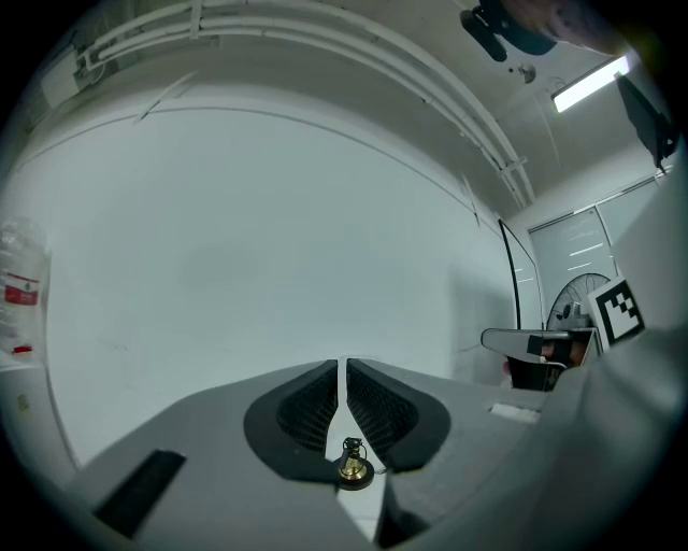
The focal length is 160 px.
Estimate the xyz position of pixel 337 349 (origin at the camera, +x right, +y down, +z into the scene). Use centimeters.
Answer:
(-2.3, 23.5, 48.5)

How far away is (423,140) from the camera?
1.313 m

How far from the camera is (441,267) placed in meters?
0.798

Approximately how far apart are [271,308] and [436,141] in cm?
244.0

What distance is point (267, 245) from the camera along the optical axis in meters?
0.475

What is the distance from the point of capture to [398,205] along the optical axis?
779mm

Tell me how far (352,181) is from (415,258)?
1.538ft

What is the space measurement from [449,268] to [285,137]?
1.105m

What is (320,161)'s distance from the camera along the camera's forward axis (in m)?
0.649

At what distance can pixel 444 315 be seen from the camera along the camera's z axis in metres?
0.724

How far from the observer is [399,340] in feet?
1.913

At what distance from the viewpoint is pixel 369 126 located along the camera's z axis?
95.7cm

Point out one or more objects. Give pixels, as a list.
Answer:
- bell (353, 462)

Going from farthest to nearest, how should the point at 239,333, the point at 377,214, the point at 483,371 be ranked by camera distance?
1. the point at 483,371
2. the point at 377,214
3. the point at 239,333

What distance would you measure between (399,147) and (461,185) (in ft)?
3.012

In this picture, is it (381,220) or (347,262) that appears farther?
(381,220)

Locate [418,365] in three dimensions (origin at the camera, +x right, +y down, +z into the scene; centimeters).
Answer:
(31.1, 38.0, 59.4)
